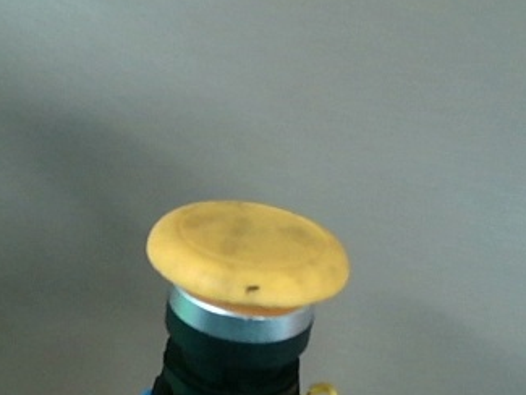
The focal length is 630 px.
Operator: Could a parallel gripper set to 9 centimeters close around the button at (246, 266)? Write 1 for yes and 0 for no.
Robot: 1
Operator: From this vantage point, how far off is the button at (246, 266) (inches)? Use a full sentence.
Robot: The button at (246, 266) lies at roughly 4.7 inches from the camera.
